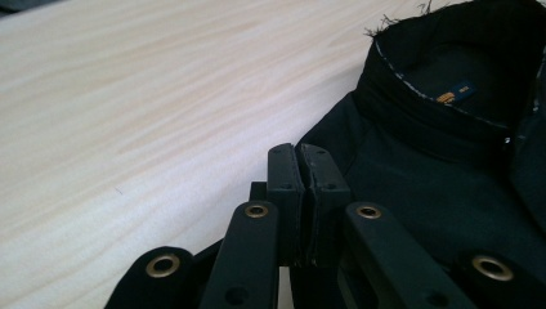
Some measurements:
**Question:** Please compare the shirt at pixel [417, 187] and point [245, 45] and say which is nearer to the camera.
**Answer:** the shirt at pixel [417, 187]

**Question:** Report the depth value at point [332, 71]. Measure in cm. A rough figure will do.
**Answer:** approx. 22 cm

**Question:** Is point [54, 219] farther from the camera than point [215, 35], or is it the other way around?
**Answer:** point [215, 35]

